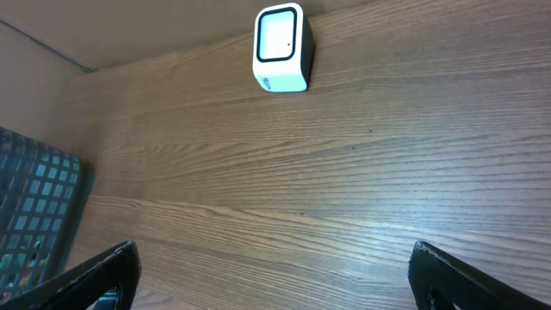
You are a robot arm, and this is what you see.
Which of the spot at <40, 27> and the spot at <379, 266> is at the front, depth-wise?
The nearer one is the spot at <379, 266>.
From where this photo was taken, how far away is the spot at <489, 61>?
368 mm.
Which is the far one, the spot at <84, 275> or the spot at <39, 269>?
My answer is the spot at <39, 269>.
